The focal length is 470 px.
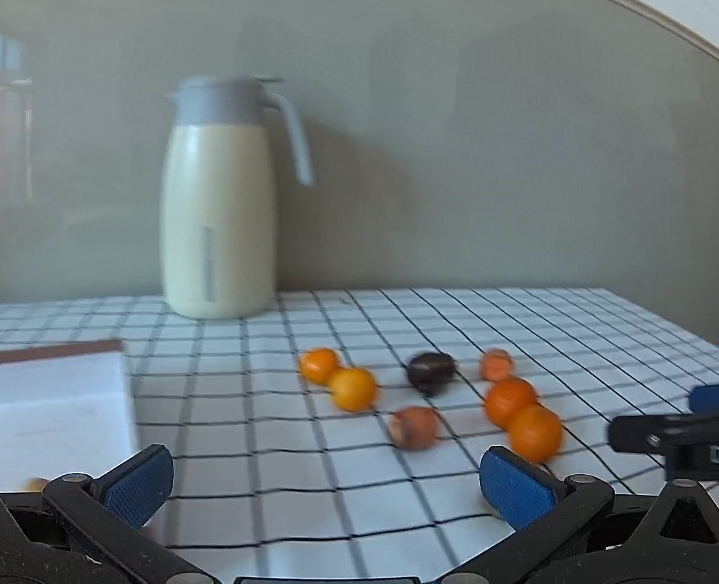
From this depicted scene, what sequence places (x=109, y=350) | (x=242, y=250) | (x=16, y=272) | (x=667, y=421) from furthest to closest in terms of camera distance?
1. (x=16, y=272)
2. (x=242, y=250)
3. (x=109, y=350)
4. (x=667, y=421)

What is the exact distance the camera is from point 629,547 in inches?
2.41

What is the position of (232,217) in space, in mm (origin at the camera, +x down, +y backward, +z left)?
(-80, -479, 133)

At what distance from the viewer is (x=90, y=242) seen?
560mm

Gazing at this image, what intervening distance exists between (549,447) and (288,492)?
0.17 metres

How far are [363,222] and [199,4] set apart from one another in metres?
0.39

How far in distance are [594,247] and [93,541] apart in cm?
84.2

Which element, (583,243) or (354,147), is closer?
(354,147)

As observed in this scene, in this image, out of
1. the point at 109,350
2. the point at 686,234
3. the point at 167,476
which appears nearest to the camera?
the point at 167,476

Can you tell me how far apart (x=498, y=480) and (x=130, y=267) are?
585 mm

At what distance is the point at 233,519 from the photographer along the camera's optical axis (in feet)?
0.73

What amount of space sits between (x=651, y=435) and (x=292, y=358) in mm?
319

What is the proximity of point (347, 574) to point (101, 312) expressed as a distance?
0.46 m

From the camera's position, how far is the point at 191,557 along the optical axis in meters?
0.19

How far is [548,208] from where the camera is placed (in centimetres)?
71.3

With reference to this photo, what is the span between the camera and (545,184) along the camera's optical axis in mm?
702

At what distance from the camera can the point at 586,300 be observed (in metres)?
0.69

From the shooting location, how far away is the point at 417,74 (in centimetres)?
61.2

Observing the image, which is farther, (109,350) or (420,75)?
(420,75)

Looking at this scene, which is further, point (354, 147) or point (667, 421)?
point (354, 147)

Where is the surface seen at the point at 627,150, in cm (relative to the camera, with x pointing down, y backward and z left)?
(-26.6, -72.5, -48.6)

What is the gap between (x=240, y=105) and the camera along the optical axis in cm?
46.4

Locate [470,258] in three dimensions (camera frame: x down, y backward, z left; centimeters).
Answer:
(-5.2, -70.2, -16.9)
